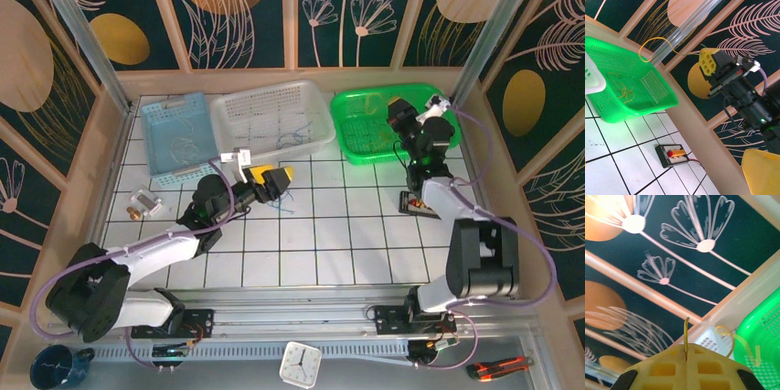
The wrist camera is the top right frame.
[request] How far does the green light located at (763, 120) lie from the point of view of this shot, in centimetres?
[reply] 31.2 cm
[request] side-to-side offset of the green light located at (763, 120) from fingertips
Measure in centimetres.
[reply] 20.0 cm to the right
